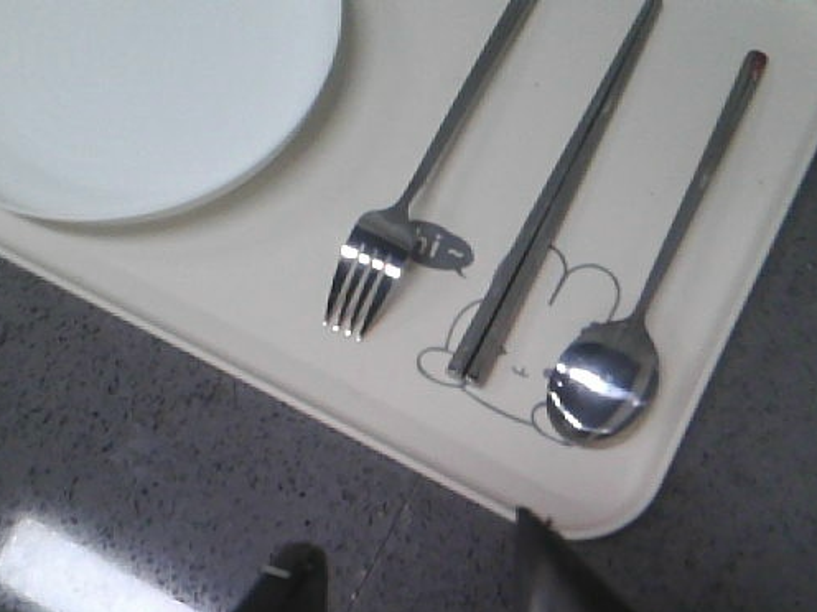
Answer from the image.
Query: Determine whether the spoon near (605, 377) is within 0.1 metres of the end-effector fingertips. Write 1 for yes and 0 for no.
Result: 0
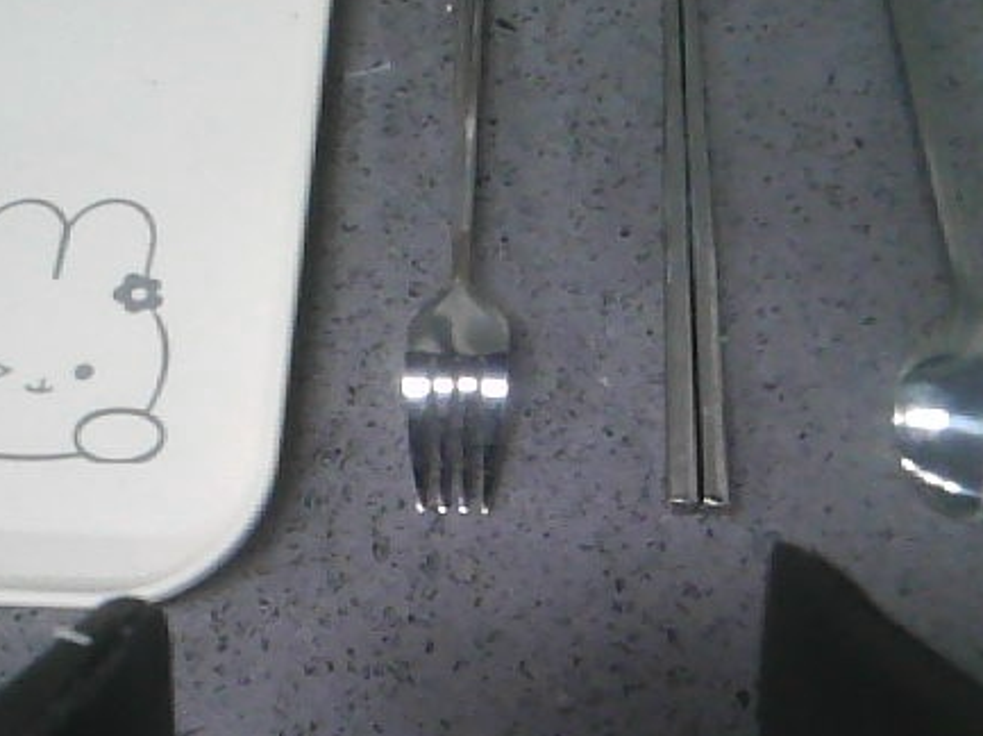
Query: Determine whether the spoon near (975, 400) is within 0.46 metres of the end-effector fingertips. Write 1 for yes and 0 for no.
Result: 1
